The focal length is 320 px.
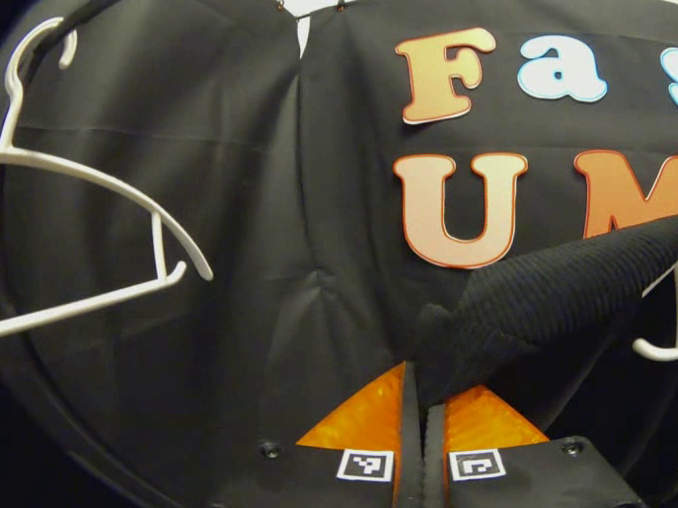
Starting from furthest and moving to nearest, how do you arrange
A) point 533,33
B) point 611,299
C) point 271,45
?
point 271,45
point 533,33
point 611,299

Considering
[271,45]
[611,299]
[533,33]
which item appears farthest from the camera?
[271,45]

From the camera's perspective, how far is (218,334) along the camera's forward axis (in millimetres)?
655

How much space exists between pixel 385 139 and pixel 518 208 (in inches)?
16.01

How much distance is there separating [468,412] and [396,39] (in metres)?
1.014

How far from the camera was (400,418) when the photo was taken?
0.099 metres

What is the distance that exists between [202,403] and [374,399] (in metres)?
0.668

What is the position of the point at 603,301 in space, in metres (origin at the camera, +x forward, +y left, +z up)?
(0.091, -0.101, -0.025)

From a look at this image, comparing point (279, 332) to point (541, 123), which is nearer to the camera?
point (541, 123)

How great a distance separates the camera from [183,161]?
1.873 feet

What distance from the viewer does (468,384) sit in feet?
0.372

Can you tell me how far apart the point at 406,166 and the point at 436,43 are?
1.388ft

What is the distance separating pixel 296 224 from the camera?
0.824 metres

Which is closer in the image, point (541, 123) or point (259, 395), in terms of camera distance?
point (541, 123)

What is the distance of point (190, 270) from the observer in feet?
1.993

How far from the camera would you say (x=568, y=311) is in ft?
0.318

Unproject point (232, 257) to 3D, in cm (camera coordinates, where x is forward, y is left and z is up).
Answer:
(68.7, 24.2, -1.5)

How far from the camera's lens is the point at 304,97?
33.63 inches

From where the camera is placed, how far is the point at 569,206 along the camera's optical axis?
567 mm

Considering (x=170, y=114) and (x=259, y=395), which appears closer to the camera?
(x=170, y=114)

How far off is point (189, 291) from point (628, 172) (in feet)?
3.305

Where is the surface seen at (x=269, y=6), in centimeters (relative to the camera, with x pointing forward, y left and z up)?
(73.6, 31.6, 90.6)

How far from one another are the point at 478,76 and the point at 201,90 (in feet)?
2.226
